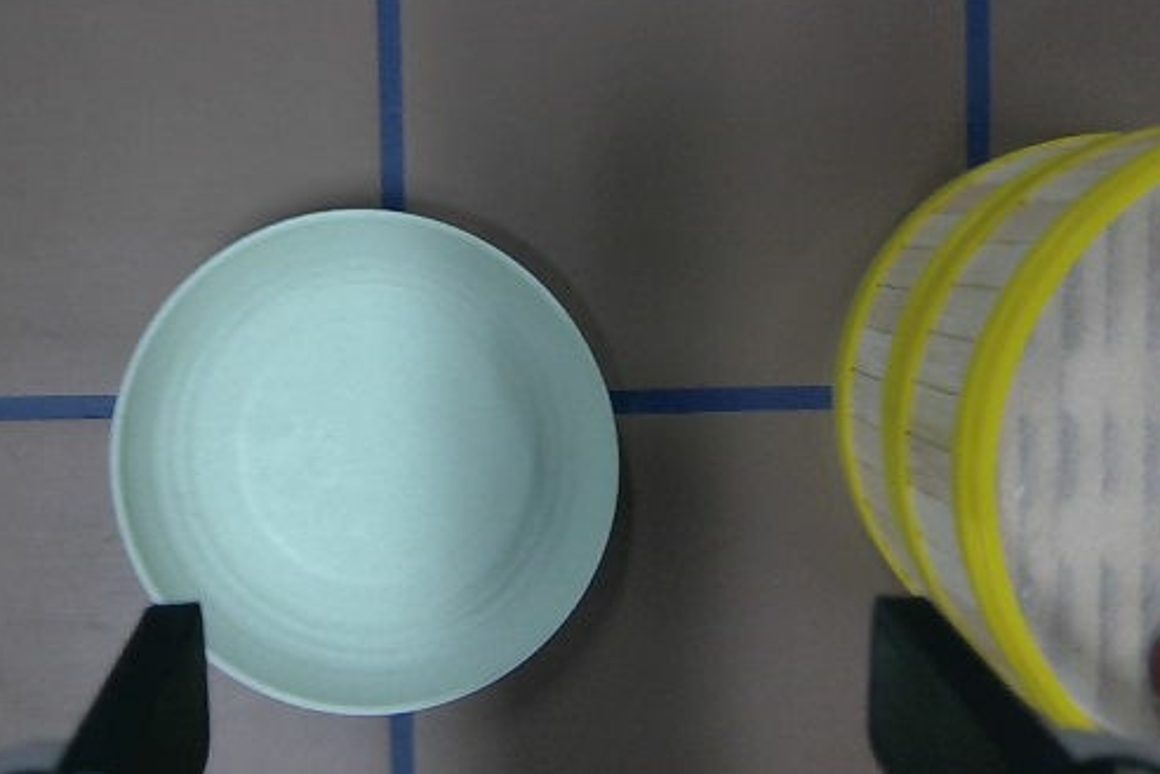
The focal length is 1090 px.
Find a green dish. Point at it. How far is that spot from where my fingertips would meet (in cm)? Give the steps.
Where the fingertips would meet: pixel (530, 625), depth ~ 16.0 cm
Green dish: pixel (363, 441), depth ~ 45.7 cm
Ahead = object depth - fingertip depth = 45.7 - 16.0 = 29.7 cm
Right of the fingertips ~ -4.8 cm
Down from the fingertips ~ 3.1 cm
Distance = sqrt(ahead**2 + right**2 + down**2) = sqrt(29.7**2 + (-4.8)**2 + 3.1**2) = 30.2 cm
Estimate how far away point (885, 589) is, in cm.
45.4
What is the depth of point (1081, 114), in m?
0.452
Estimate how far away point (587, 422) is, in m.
0.439
